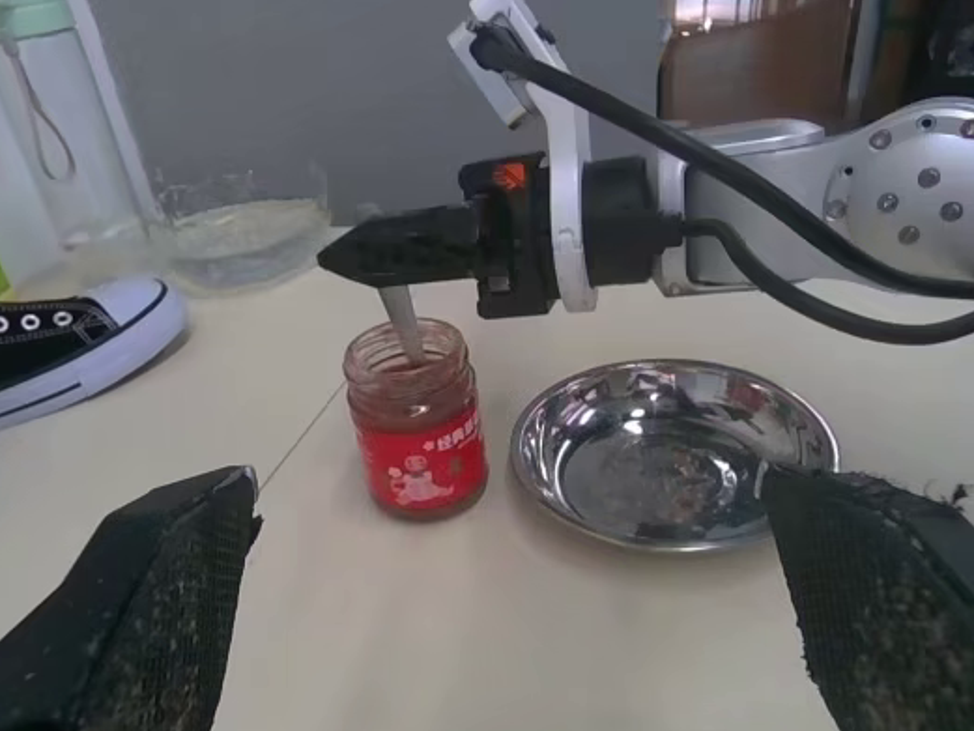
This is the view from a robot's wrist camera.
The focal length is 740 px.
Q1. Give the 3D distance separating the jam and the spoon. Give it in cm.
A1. 4.6 cm

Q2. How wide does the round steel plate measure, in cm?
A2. 13.6 cm

